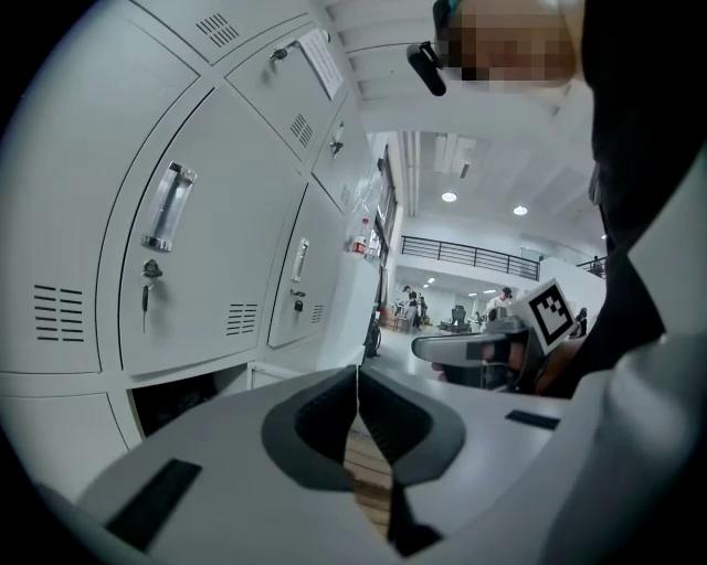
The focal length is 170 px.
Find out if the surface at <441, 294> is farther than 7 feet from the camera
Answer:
yes
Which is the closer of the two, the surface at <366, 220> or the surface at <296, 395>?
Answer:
surface at <296, 395>
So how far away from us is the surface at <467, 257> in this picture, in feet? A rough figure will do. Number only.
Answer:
17
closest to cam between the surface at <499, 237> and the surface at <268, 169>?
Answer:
surface at <268, 169>
